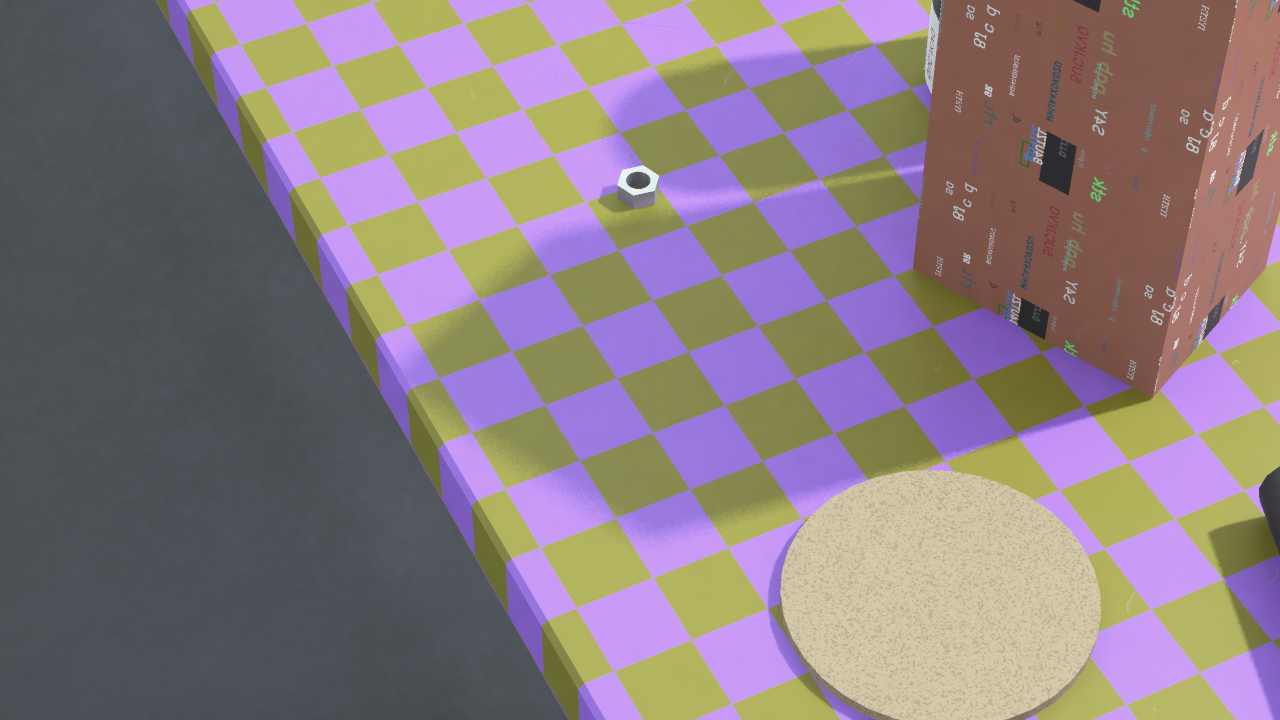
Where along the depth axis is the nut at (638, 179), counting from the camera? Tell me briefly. Roughly 919mm.
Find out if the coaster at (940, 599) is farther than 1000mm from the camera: no
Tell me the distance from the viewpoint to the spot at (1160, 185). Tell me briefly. 796mm.
